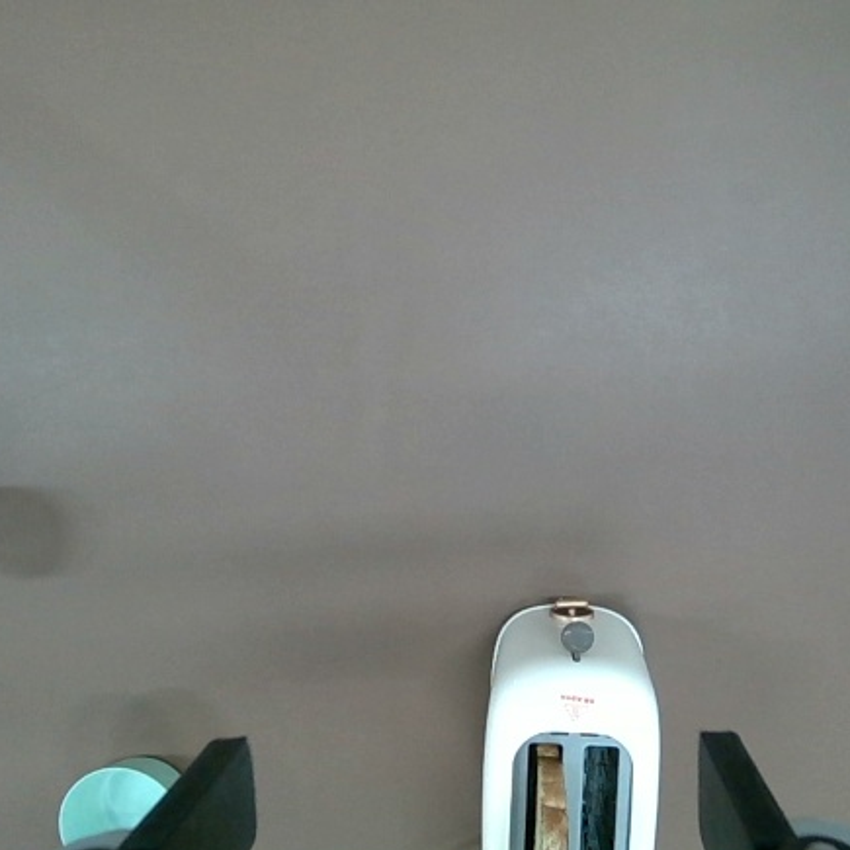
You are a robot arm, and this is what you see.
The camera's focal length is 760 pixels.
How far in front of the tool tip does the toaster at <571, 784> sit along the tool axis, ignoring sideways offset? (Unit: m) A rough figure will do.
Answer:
about 0.38 metres
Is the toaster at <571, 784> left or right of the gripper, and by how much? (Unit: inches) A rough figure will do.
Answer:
right 2 inches
